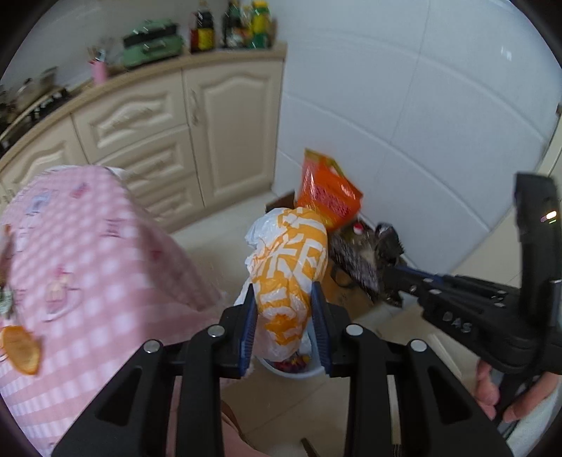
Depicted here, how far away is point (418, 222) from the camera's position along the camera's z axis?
1.890 feet

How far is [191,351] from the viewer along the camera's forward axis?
6.4cm

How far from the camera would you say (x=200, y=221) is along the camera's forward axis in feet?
3.52

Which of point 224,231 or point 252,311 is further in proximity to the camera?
point 224,231

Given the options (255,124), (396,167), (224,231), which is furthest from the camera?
(224,231)

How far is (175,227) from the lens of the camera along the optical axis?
3.237 ft

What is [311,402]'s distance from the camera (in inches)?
24.05

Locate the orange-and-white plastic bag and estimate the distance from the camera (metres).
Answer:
(286, 271), 0.125 metres

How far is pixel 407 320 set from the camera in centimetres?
65.7

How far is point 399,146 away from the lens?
1.712ft

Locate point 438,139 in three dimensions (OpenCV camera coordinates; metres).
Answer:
(0.400, -0.247, 0.411)

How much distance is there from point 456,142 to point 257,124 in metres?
0.78

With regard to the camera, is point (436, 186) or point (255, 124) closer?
point (436, 186)

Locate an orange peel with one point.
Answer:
(19, 350)

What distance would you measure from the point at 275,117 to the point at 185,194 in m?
0.54

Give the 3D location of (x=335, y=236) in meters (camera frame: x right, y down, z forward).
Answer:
(0.171, 0.002, 0.693)

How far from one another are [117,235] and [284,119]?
905 millimetres

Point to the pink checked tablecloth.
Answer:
(88,264)

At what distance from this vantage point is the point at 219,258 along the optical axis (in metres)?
0.96

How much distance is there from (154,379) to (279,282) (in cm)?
8.3
